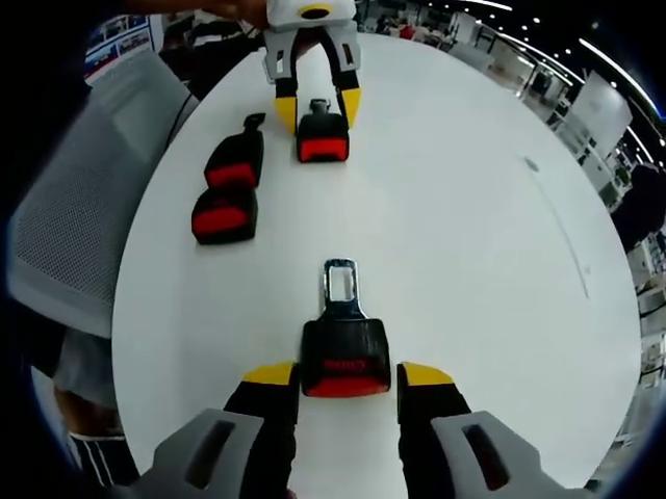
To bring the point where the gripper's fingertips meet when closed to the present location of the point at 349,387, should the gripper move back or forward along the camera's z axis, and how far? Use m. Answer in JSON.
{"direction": "back", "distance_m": 0.024}

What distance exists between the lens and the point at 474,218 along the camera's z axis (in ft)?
0.653

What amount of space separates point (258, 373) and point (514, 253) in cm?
25.5

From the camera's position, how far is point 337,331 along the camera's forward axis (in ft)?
0.385

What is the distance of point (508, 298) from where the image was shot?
16.4cm

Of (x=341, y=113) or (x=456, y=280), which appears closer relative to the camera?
(x=456, y=280)

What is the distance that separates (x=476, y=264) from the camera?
176mm

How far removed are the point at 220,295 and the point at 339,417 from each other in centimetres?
12.5

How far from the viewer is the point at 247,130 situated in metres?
0.230

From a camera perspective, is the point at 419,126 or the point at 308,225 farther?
the point at 419,126

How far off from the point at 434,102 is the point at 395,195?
0.300 metres

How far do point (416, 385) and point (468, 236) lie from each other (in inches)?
6.37

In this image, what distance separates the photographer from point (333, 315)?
0.442 ft

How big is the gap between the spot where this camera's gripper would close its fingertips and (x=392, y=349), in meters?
0.038

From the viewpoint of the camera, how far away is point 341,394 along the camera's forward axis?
0.102 meters

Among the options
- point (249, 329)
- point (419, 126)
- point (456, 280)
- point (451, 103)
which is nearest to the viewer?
point (249, 329)

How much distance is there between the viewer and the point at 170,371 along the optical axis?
0.119m

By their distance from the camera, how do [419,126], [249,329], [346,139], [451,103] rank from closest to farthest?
[249,329], [346,139], [419,126], [451,103]

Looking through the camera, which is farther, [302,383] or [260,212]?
[260,212]

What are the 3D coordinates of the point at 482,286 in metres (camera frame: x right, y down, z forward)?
(0.127, 0.026, 0.167)

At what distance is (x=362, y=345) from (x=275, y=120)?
291 mm

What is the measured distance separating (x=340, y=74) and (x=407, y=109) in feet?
0.543

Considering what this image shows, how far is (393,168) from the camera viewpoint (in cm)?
21.8

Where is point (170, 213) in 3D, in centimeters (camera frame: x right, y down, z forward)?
(-17.9, -4.6, 17.9)

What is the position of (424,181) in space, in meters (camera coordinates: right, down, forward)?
(0.090, -0.081, 0.214)

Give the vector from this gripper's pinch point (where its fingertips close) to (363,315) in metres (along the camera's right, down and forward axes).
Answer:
(0.011, -0.024, 0.014)

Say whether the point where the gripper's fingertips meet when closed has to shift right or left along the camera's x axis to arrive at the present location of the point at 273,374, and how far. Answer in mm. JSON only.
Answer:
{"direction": "left", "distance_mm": 34}
